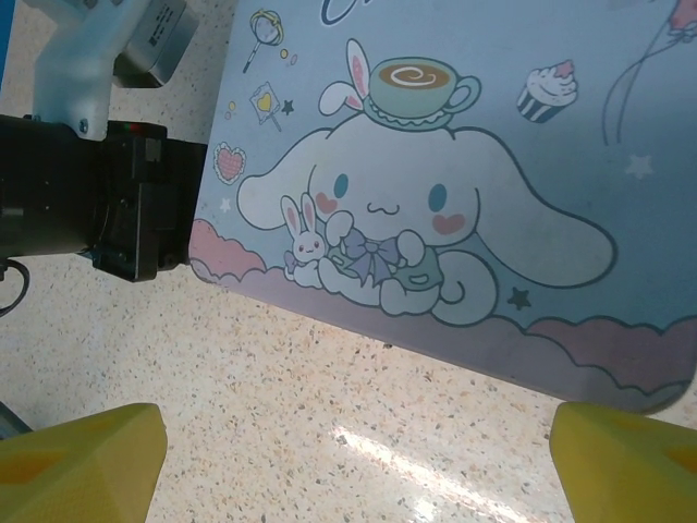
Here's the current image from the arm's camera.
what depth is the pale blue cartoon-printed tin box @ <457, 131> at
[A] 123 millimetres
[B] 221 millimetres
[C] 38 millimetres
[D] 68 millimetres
[A]
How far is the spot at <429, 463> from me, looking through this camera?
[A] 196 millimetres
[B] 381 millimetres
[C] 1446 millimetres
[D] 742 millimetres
[A]
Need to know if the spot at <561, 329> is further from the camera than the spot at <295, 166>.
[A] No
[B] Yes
[A]
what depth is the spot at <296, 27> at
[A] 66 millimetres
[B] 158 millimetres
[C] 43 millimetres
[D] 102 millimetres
[B]
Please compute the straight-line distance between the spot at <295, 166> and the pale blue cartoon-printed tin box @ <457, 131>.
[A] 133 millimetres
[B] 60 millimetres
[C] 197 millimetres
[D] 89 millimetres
[B]
